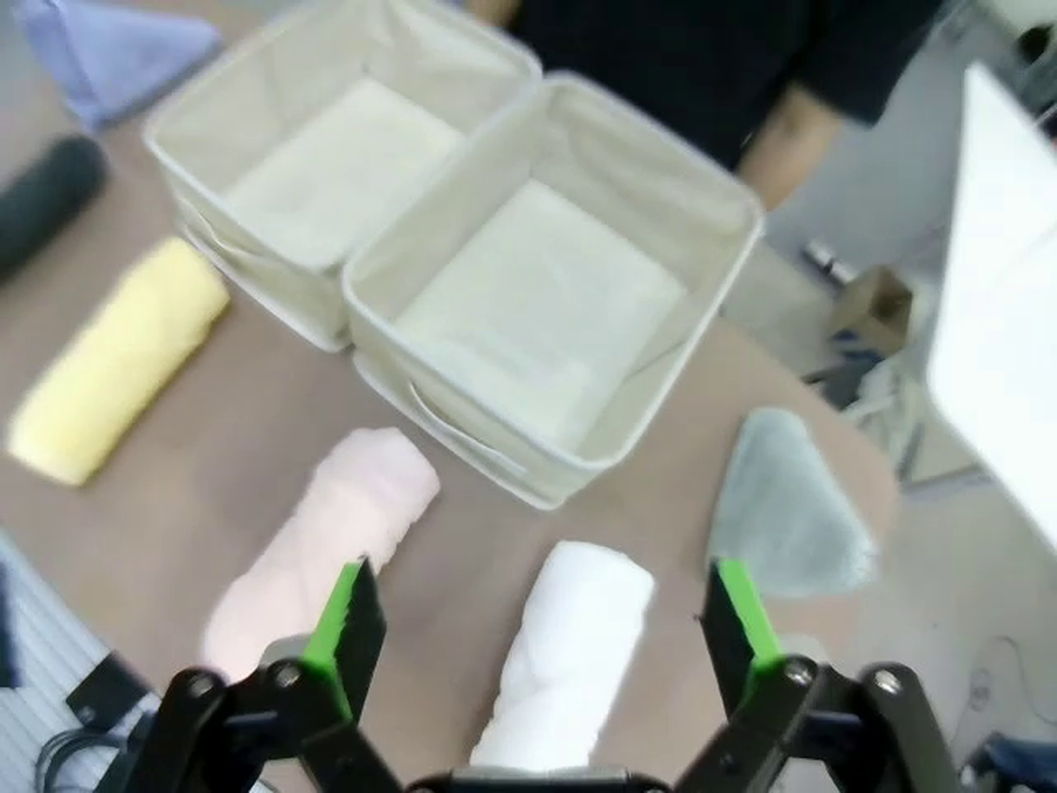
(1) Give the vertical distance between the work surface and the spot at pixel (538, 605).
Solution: Relative to the work surface, the height of the spot at pixel (538, 605) is 51mm.
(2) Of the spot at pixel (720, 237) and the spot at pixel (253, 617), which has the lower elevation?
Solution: Of the spot at pixel (720, 237) and the spot at pixel (253, 617), the spot at pixel (253, 617) is lower.
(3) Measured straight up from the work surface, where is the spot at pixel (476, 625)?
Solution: Measured up from the work surface, the spot at pixel (476, 625) is at 0mm.
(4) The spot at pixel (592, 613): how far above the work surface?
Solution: Relative to the work surface, the height of the spot at pixel (592, 613) is 72mm.
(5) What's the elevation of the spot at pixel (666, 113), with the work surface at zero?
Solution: Measured up from the work surface, the spot at pixel (666, 113) is at 81mm.
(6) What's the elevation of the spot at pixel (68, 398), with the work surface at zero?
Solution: Relative to the work surface, the height of the spot at pixel (68, 398) is 74mm.
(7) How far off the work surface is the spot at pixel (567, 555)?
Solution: The spot at pixel (567, 555) is 58mm above the work surface.
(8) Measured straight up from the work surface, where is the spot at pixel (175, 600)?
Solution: Relative to the work surface, the height of the spot at pixel (175, 600) is 0mm.
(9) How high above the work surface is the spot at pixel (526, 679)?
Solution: Relative to the work surface, the height of the spot at pixel (526, 679) is 60mm.
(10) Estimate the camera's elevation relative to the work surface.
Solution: The lens's height over the work surface is 486mm.
